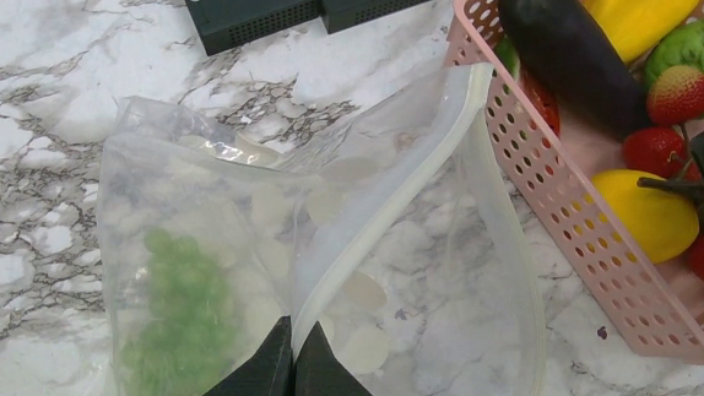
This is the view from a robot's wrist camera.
If the gripper ignored the item closer to the image's bottom edge, which of the yellow pepper at column 638, row 4 or the yellow lemon would it pick?
the yellow pepper
Once the picture is rotated 180 degrees, which would have the smaller top-origin y pixel value, the yellow pepper at column 638, row 4 or the yellow lemon?
the yellow lemon
To come at the yellow pepper at column 638, row 4 from its side facing the gripper, should you approach it from its right or left, in the camera's view?
left
